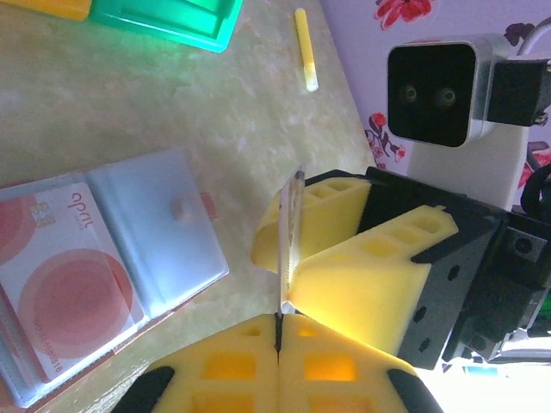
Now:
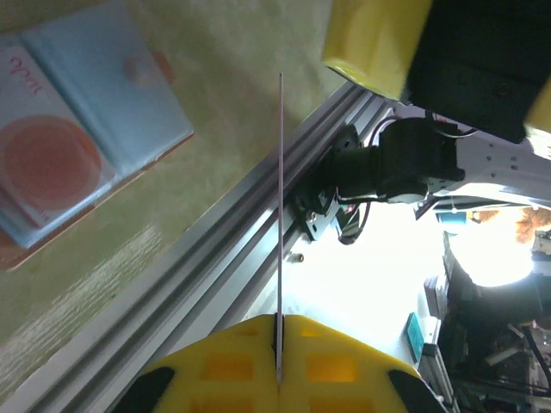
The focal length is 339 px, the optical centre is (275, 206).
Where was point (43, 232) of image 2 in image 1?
[49, 387]
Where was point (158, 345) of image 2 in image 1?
out of view
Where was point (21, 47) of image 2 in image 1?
[85, 184]
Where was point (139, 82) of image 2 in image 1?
[183, 219]
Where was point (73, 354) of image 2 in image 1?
out of view
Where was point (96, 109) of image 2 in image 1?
[139, 245]
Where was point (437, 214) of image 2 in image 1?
[464, 367]
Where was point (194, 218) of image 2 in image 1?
hidden
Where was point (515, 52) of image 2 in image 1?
moved
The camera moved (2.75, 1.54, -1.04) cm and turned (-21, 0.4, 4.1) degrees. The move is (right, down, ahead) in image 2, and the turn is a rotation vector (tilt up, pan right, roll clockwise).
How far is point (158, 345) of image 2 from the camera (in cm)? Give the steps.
Same point in image 1: out of view, so can't triangulate
Estimated depth ≈ 24.7 cm
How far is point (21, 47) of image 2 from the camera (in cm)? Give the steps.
Same point in image 1: (85, 184)
Lens distortion: small
Without the rotation = (85, 184) rotated by (21, -0.4, -4.1) degrees = (59, 66)
Disparity in x = 59 − 21 = 38 px
Pixels from centre = 59 − 275 = -216 px
Depth = (focal length × move right − pixels from centre × move ahead) ÷ disparity = (339 × 2.75 − (-216) × (-1.04)) ÷ 38 = (932.25 − 224.64) ÷ 38 = 707.61 ÷ 38 = 18.6 cm
